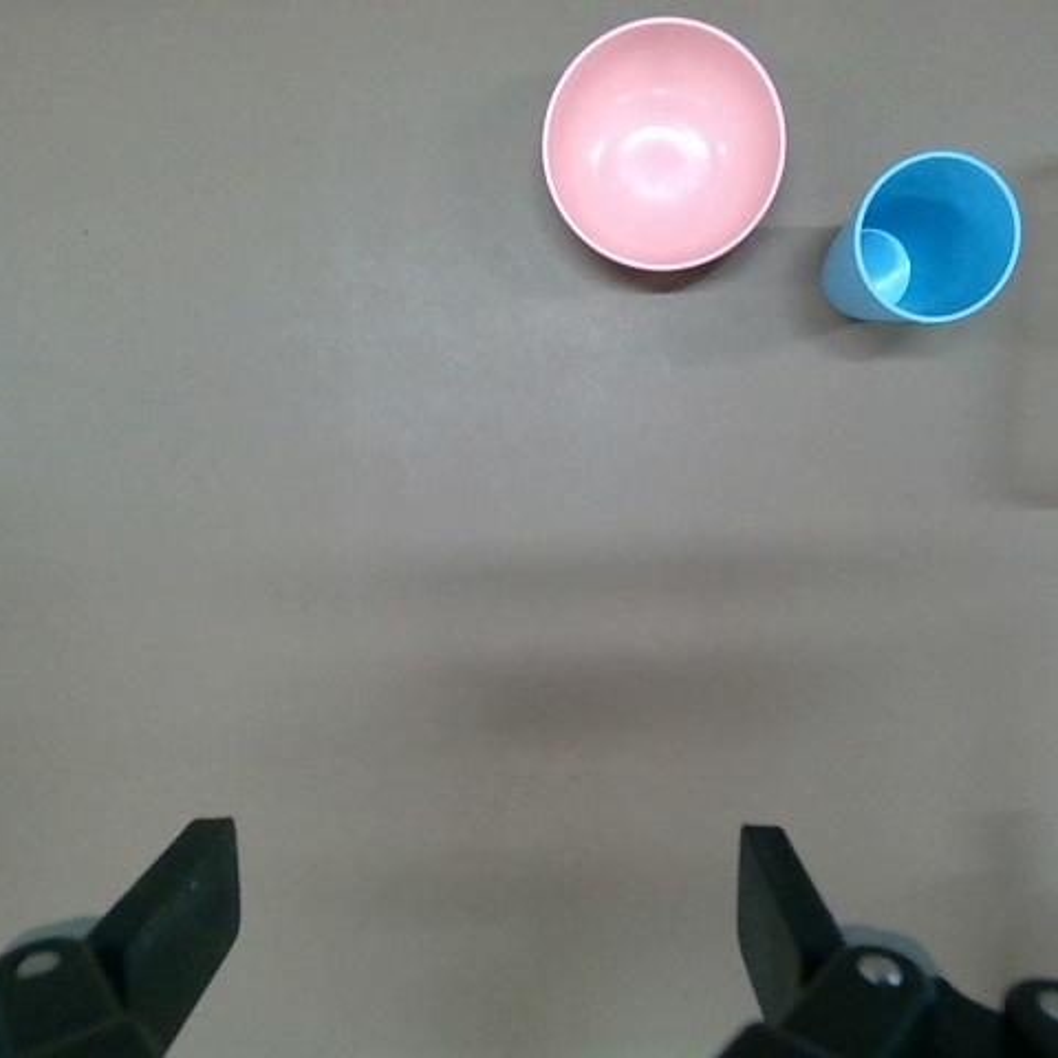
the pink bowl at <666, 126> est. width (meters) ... 0.134
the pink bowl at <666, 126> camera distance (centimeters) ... 50.8
